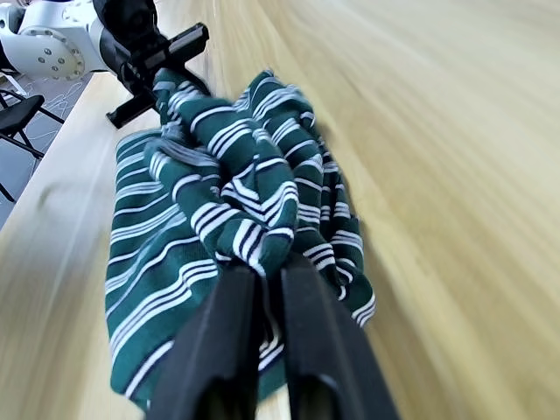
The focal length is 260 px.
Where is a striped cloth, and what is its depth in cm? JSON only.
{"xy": [236, 183], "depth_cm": 13.0}
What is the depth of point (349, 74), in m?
0.26
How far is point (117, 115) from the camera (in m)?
0.24
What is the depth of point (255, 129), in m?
0.15
